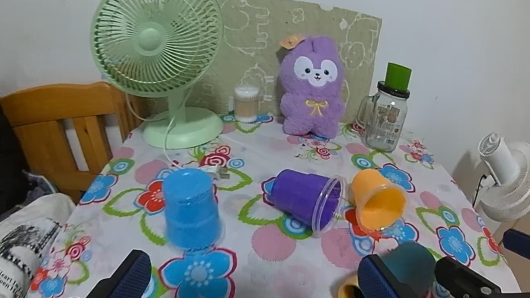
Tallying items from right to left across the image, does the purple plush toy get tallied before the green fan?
yes
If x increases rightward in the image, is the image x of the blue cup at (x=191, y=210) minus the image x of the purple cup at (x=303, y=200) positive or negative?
negative
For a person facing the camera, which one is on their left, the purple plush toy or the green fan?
the purple plush toy
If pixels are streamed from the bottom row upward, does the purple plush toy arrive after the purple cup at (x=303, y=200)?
yes
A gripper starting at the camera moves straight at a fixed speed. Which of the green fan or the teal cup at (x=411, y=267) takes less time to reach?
the teal cup
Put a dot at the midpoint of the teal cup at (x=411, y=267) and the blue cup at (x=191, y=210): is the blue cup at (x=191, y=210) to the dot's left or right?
left
